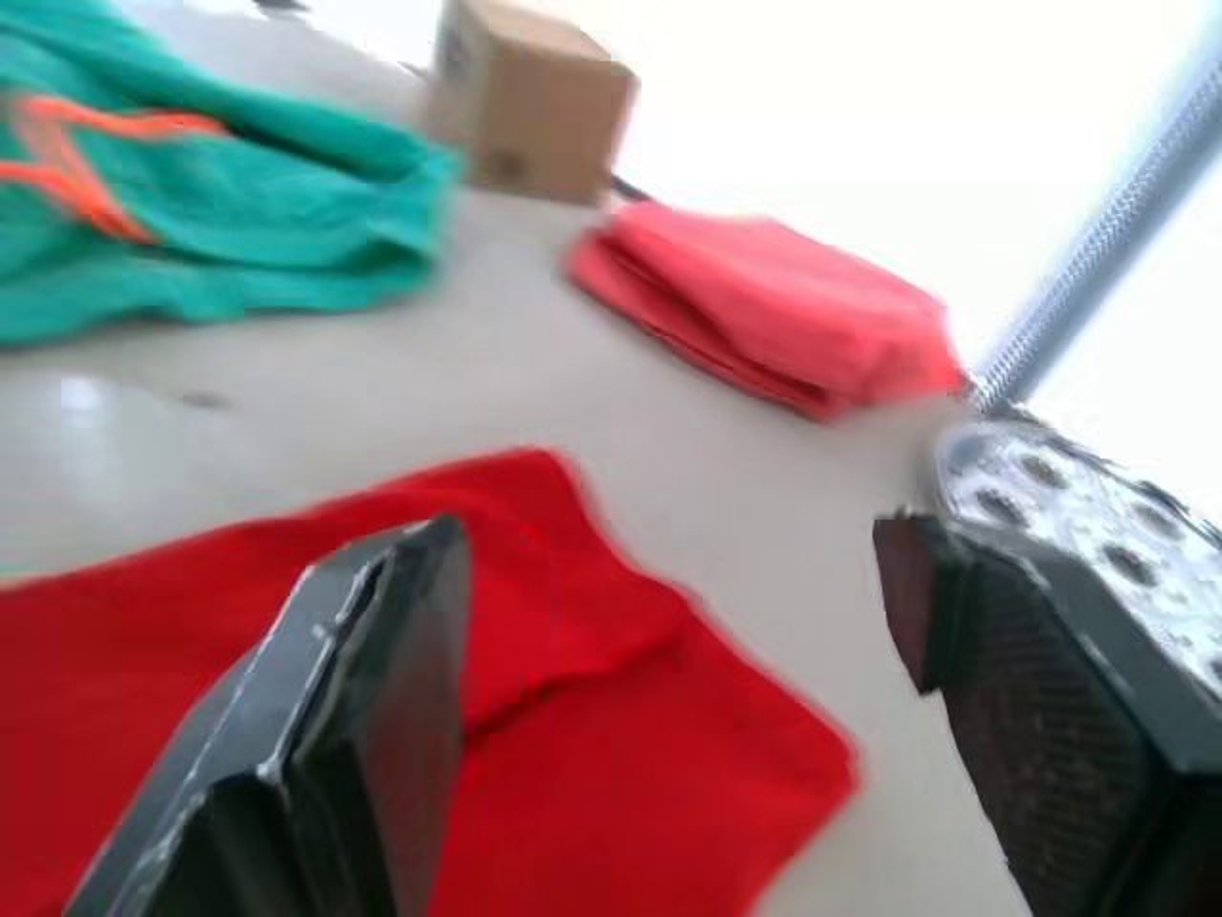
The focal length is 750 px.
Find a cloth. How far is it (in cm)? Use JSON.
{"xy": [787, 316], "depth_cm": 38.9}
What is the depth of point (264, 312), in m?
0.295
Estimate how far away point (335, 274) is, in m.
0.316
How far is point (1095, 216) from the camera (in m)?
0.546
